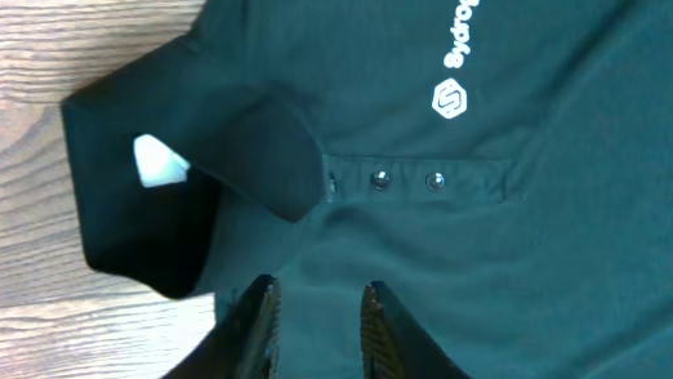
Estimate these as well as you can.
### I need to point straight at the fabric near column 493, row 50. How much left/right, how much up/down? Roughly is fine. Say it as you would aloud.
four inches right; zero inches up

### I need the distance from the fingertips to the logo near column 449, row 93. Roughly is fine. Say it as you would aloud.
eight inches

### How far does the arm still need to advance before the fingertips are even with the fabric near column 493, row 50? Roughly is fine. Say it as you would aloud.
eight inches

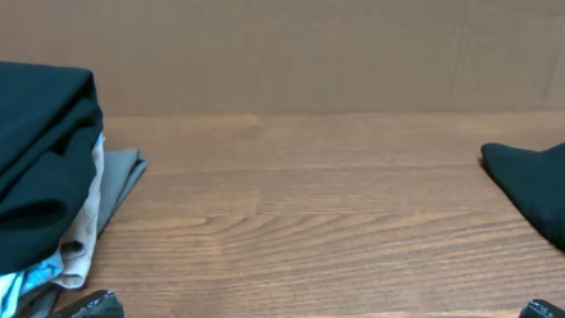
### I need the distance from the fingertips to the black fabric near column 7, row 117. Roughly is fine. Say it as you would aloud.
thirteen inches

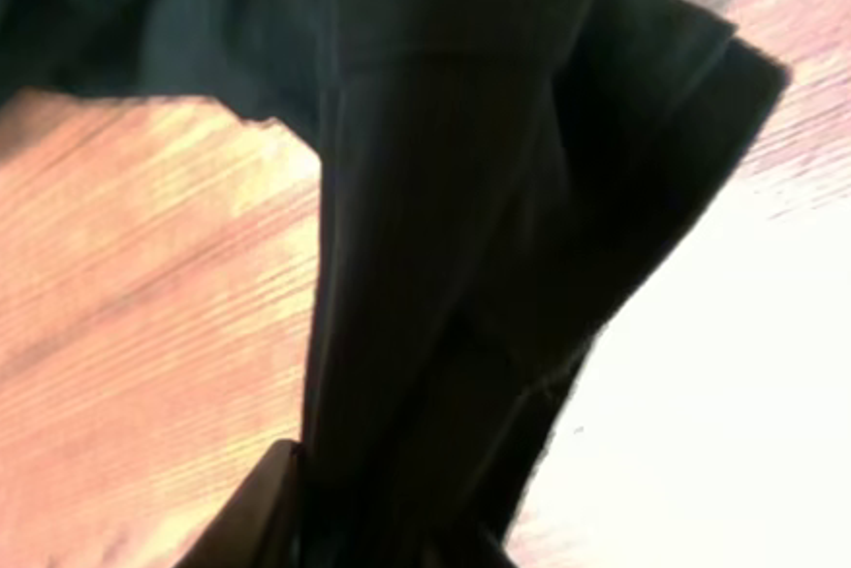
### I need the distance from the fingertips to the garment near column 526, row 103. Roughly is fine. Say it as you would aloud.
four inches

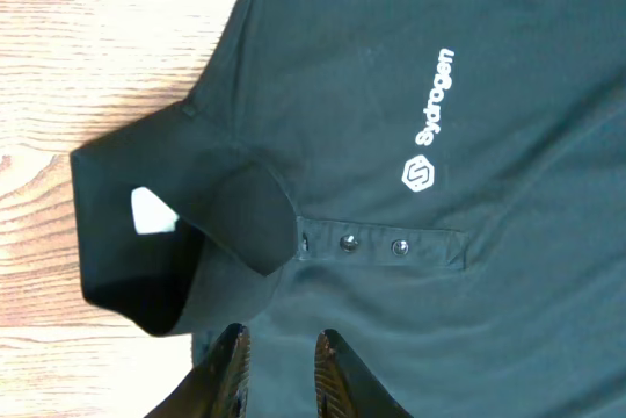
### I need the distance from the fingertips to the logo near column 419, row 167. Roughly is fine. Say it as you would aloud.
eight inches

